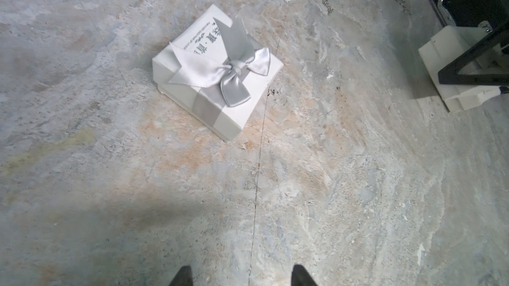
### How far away from the fingertips is the grey bow? Answer in a sentence.
The gap from the gripper tips to the grey bow is around 4.4 inches.

### The gripper tips — how far from the box @ column 201, row 39? Answer in a sentence.
The gap between the jaw tips and the box @ column 201, row 39 is about 5.7 inches.

